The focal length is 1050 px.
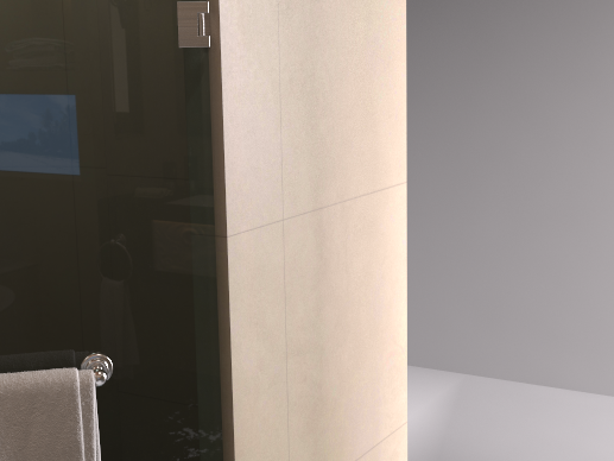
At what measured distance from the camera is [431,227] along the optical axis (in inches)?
189

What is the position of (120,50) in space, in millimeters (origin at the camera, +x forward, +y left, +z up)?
(5256, 934, 901)

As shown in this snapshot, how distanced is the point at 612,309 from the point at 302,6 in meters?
2.74

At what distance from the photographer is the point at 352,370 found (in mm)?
2468

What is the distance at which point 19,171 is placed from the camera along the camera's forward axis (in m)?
5.11

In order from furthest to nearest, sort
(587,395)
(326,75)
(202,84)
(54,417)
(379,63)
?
1. (202,84)
2. (587,395)
3. (379,63)
4. (326,75)
5. (54,417)

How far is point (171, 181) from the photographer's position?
5.26 meters

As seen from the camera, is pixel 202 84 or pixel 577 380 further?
pixel 202 84

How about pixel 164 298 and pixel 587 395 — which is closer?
pixel 587 395

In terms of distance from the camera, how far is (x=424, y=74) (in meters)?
4.69

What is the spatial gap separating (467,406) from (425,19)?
1.69 meters

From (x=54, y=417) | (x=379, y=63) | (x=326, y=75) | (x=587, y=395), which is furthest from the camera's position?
(x=587, y=395)

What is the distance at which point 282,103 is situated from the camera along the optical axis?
2111 mm

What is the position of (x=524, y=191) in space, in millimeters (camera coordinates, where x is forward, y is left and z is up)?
(4547, -934, 166)

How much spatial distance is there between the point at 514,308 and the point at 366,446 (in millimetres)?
2236

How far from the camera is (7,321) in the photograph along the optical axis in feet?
16.3

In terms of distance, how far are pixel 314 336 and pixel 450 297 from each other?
2.58 meters

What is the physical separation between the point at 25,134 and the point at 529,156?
2.42 m

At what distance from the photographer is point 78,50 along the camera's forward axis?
17.3ft

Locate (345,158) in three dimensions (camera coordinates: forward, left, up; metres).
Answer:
(2.36, -0.08, 0.16)

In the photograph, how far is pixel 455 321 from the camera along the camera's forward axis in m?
4.81

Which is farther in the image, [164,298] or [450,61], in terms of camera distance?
[164,298]

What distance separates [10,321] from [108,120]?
1.09 m
